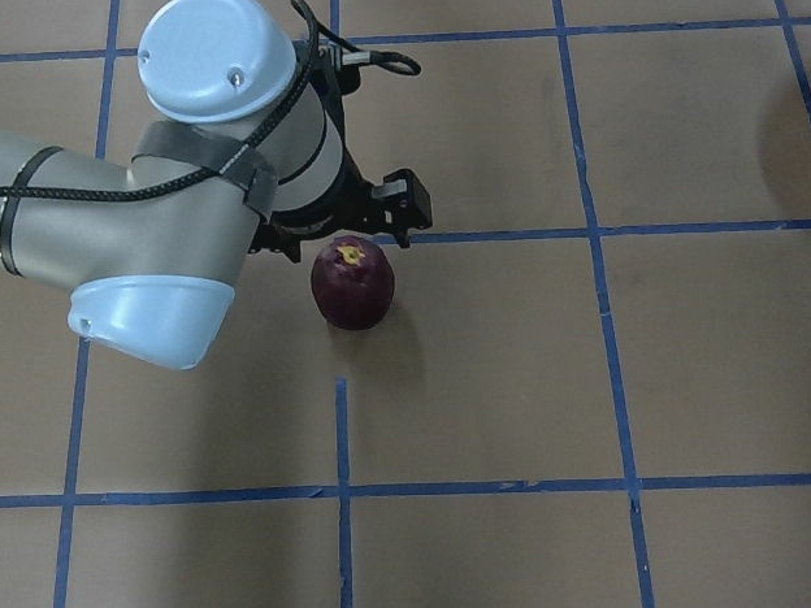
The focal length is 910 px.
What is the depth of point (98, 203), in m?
0.459
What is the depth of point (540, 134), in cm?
92.3
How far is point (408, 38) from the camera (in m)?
0.981
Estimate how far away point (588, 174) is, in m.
0.900
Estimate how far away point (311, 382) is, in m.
0.831
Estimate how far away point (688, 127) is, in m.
0.912
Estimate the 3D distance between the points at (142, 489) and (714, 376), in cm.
51.7
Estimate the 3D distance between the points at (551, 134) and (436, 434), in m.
0.334
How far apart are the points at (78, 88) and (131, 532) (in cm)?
47.3
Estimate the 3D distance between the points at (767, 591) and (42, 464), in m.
0.621
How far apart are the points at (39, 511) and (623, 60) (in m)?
0.725
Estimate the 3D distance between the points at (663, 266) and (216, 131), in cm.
55.1
